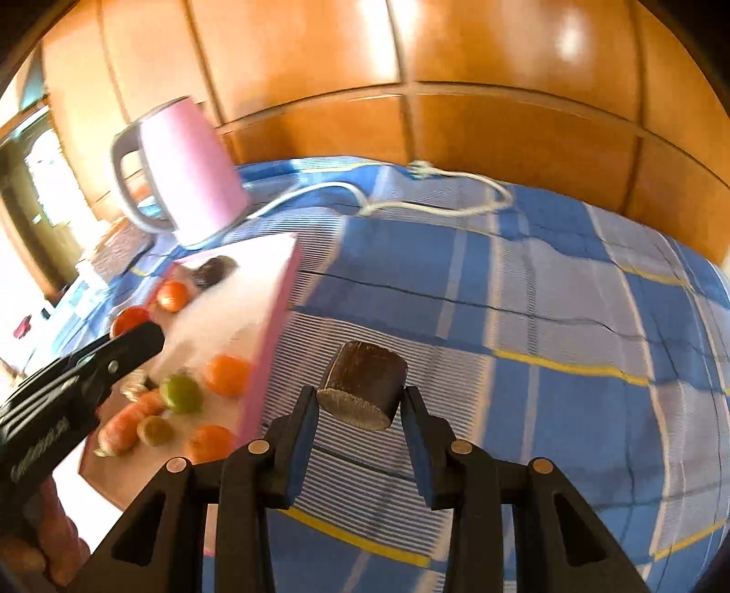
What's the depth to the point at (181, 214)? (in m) 0.333
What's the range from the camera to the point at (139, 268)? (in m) 0.423
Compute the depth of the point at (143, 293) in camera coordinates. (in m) 0.341
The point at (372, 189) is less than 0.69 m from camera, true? yep
